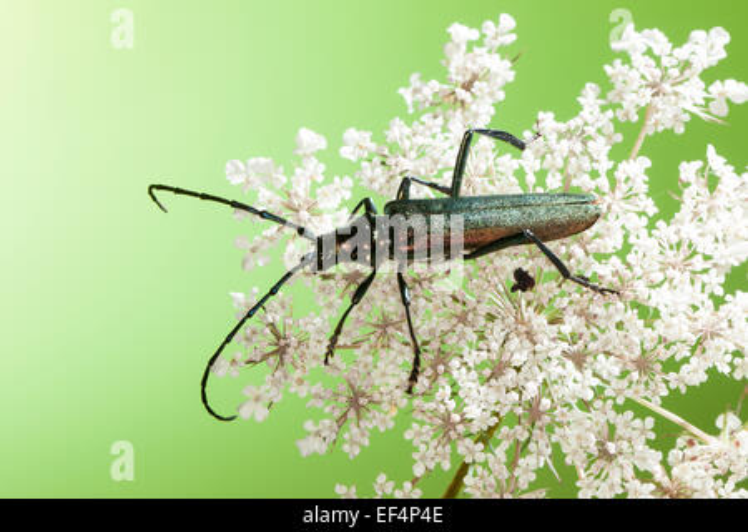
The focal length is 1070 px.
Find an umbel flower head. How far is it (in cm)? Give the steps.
Pixel: (544, 330)
Opposite edges: (215, 369), (743, 220)
Span in the image = √((743 - 215)² + (369 - 220)²) = 549 px
Actual span ≈ 5.3 cm
Depth = focal length · actual span / span in the image = 1070 · 5.3 / 549 = 10.3 cm
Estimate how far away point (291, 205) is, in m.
0.11
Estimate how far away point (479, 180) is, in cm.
10.7
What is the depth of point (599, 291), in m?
0.10
